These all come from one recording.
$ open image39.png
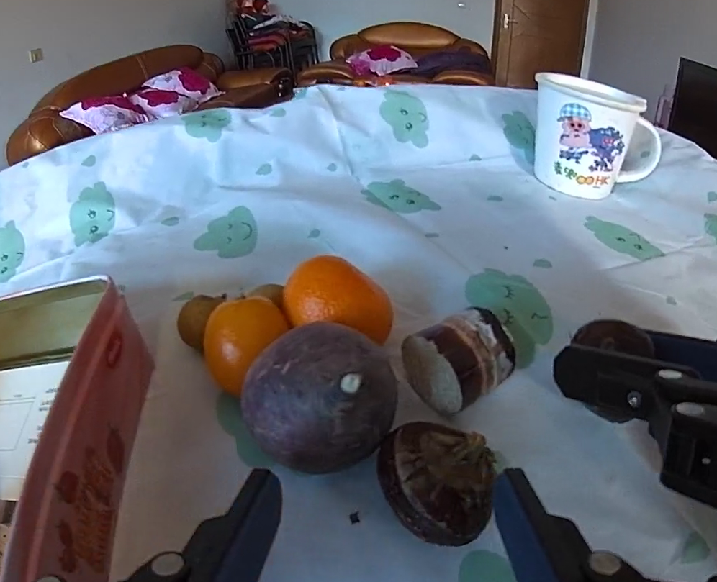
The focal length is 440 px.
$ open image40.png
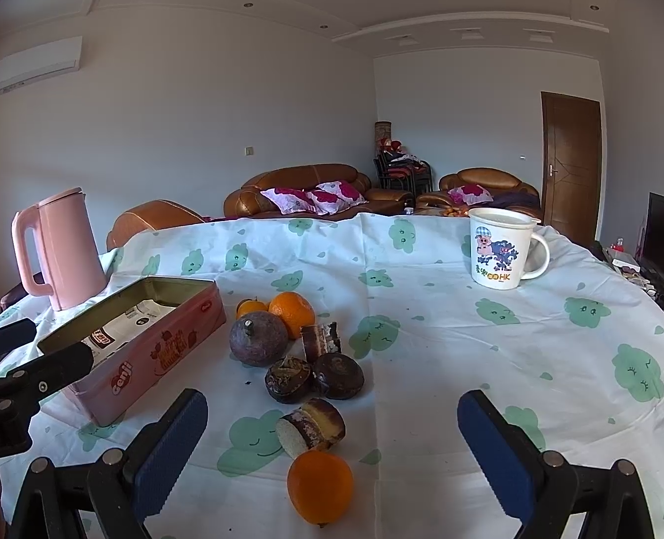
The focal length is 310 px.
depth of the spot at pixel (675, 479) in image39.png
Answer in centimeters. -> 6.8
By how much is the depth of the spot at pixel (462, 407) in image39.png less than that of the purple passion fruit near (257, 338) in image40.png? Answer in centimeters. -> 8.7
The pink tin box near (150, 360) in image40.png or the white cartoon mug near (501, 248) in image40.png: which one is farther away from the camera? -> white cartoon mug
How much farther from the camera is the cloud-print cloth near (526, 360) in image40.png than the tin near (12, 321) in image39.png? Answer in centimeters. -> 5.2
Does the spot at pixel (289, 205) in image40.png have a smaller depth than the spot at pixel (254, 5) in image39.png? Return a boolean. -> True
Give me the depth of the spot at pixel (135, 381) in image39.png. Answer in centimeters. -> 16.8
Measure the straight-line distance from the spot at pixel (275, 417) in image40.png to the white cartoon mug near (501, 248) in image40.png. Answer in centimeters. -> 32.9
